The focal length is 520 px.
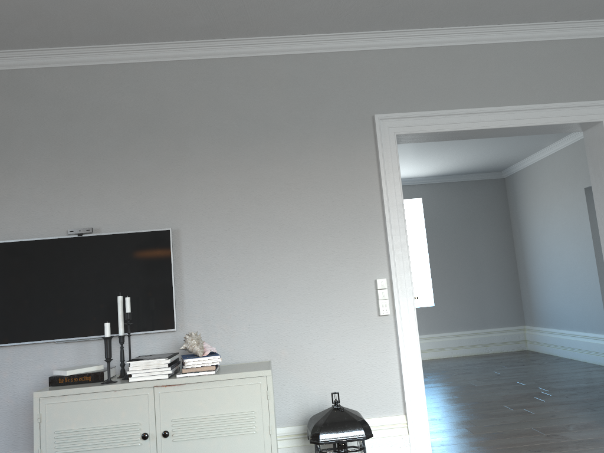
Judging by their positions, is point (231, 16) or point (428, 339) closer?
point (231, 16)

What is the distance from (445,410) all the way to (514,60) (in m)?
2.95

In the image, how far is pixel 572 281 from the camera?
6.62 m

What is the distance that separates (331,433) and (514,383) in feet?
12.1

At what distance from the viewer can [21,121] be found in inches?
127

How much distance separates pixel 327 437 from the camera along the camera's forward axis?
8.31 ft

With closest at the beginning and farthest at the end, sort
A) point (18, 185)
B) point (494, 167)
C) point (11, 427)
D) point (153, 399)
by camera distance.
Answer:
1. point (153, 399)
2. point (11, 427)
3. point (18, 185)
4. point (494, 167)

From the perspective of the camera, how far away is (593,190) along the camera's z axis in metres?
3.58

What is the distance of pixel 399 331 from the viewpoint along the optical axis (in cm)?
313

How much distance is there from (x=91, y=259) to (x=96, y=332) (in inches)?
16.7

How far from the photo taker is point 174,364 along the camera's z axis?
8.96ft

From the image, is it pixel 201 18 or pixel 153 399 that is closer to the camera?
pixel 153 399

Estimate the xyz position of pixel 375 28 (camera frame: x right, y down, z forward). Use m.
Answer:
(0.47, -1.23, 3.32)

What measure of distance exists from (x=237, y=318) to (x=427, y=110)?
1.78m

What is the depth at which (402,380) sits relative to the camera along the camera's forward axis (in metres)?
3.11

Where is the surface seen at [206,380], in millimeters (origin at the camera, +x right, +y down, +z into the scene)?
(-471, 772, 2571)

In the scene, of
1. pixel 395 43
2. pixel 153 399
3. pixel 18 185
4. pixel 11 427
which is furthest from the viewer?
pixel 395 43

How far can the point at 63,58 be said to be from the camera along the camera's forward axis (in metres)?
3.26

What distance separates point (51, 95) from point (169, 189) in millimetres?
951

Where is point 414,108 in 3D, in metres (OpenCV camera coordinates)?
(0.73, -0.74, 3.38)

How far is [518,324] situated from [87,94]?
22.9ft

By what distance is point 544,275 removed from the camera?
23.9ft
